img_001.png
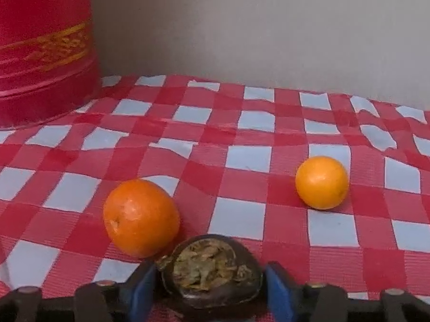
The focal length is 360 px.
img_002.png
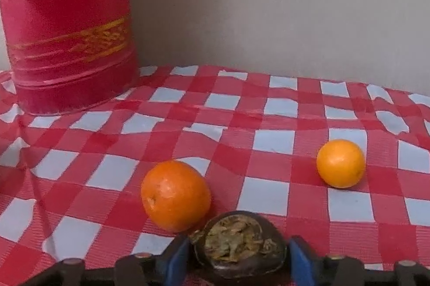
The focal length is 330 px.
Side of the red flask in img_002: left.
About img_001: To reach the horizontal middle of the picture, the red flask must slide right.
